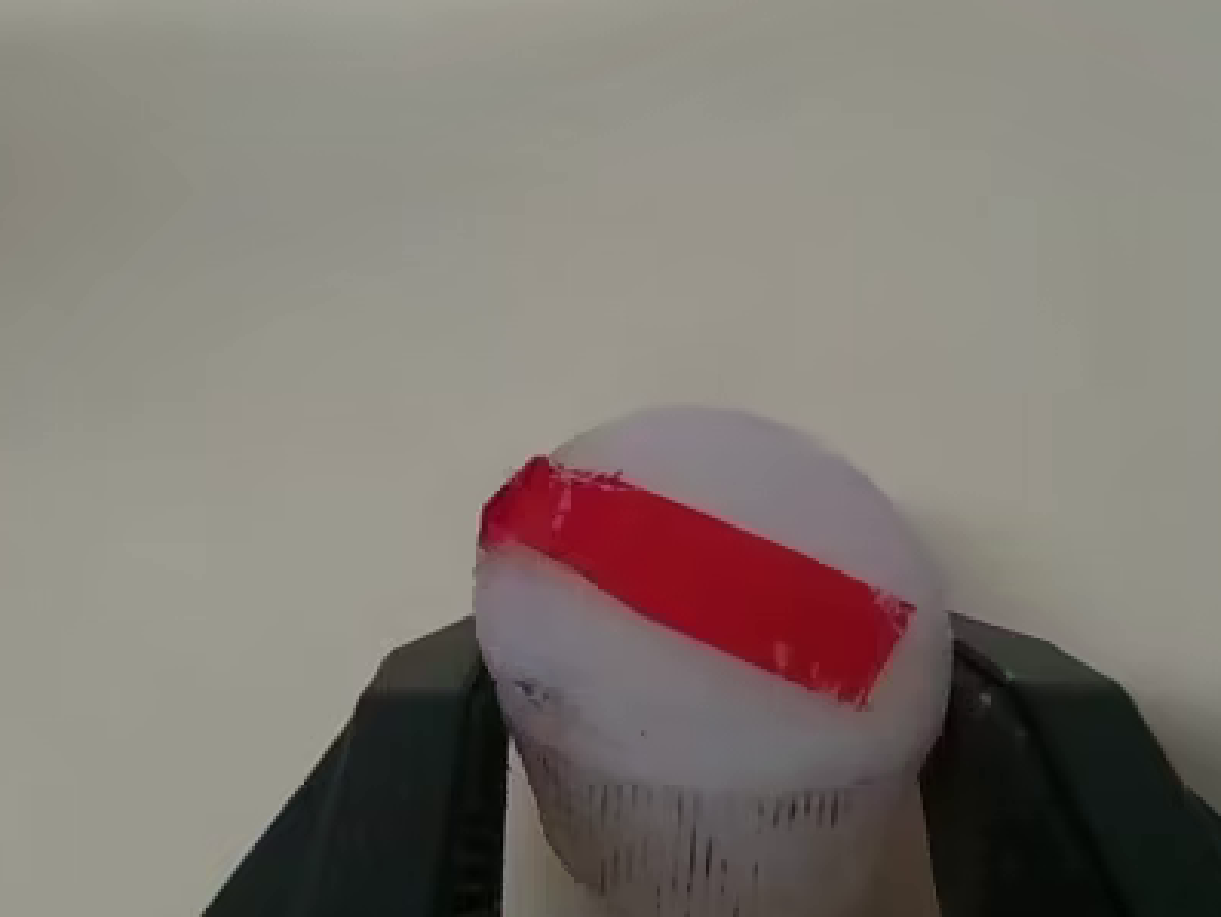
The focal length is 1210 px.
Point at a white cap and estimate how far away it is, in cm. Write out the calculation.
Pixel: (713, 670)
Edges: (492, 676), (949, 676)
Size in the image = 949 - 492 = 457 px
Real size ~ 3.0 cm
Depth = focal length * real size / size in the image = 1210 * 3.0 / 457 = 7.9 cm
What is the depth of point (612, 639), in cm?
7.7
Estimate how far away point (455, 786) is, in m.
0.071
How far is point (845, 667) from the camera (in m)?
0.075
